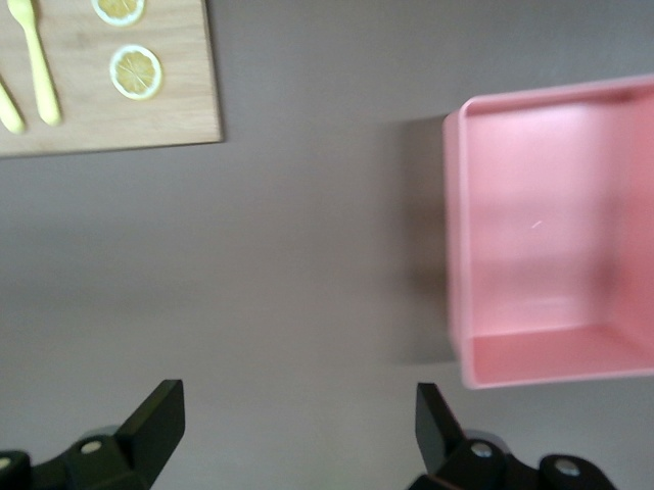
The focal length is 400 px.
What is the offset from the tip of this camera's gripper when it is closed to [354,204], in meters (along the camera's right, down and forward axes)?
(0.042, -0.113, 0.340)

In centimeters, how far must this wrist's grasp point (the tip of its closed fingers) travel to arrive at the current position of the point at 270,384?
44.2

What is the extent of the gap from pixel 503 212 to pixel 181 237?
0.418 meters

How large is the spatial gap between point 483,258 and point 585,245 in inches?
5.18

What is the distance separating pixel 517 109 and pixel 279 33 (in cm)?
29.3

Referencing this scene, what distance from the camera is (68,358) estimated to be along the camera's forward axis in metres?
0.569

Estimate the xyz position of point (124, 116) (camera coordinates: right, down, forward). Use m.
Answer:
(-0.245, -0.155, 0.468)

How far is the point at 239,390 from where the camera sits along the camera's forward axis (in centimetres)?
57.9

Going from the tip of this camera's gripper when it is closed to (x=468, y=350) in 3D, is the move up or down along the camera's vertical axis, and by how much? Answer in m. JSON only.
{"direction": "down", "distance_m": 0.062}

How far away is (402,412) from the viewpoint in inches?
23.02

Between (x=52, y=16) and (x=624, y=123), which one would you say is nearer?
(x=52, y=16)

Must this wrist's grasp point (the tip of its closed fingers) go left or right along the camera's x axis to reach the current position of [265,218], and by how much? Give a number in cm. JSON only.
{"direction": "left", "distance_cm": 7.2}

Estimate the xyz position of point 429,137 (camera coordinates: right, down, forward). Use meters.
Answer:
(0.122, -0.133, 0.480)

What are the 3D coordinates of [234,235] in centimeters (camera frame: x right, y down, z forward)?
(-12.4, -1.5, 51.7)

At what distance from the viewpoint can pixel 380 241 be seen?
1.692ft

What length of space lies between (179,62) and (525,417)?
0.670 meters

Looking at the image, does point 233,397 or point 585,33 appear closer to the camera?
point 585,33

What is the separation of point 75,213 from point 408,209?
43.3 cm

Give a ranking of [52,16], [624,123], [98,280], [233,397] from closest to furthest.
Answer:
[52,16] < [624,123] < [98,280] < [233,397]

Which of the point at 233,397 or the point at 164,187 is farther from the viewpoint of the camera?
the point at 233,397

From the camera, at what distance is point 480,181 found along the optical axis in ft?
1.616

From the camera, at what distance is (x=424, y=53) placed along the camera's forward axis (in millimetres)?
455

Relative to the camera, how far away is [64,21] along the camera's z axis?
0.440 metres

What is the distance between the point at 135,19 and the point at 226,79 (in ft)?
0.372

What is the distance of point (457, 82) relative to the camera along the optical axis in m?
0.463

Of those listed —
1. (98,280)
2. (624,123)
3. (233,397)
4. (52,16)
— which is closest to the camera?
(52,16)

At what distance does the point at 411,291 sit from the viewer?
53.3cm
